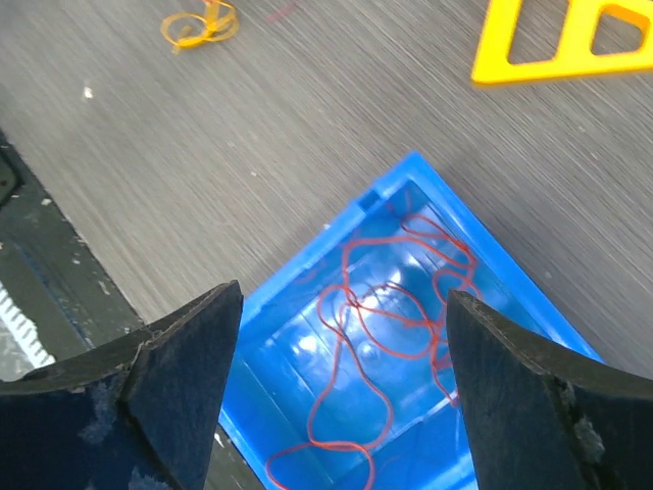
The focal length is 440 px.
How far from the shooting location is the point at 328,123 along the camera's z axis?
0.367 metres

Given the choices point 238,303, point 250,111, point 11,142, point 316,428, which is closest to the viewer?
point 238,303

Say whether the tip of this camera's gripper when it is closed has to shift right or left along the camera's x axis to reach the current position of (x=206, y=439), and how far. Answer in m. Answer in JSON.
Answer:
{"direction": "left", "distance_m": 0.037}

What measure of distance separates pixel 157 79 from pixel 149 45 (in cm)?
3.4

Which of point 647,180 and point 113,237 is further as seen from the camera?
point 113,237

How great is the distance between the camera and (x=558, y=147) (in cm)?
31.3

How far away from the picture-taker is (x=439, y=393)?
1.095 feet

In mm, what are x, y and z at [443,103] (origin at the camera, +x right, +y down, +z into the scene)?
(91, -110, 339)

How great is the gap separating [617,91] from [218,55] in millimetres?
324

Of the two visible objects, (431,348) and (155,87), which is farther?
(155,87)

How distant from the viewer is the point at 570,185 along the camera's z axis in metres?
0.311

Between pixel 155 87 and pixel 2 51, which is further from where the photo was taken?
pixel 2 51

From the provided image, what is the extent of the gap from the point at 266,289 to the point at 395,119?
7.05 inches

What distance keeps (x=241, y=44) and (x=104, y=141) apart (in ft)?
0.539

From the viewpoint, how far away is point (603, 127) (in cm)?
30.4

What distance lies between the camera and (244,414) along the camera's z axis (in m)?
0.343

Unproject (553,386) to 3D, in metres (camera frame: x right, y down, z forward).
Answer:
(0.038, 0.023, 0.071)

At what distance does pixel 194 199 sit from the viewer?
404mm

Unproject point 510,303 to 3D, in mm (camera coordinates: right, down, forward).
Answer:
(133, 42, 311)

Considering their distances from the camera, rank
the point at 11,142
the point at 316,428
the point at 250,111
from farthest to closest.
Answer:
the point at 11,142
the point at 250,111
the point at 316,428

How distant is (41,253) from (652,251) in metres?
0.538

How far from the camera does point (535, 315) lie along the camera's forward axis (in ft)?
0.705

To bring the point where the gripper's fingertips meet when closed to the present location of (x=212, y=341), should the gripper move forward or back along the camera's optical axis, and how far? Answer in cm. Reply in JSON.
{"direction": "back", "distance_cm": 2.7}

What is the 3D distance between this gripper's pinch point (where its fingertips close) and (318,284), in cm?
18.9

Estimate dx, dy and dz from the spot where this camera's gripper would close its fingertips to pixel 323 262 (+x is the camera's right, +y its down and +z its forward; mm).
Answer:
(-6, -6, 126)

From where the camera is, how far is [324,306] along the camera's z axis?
360mm
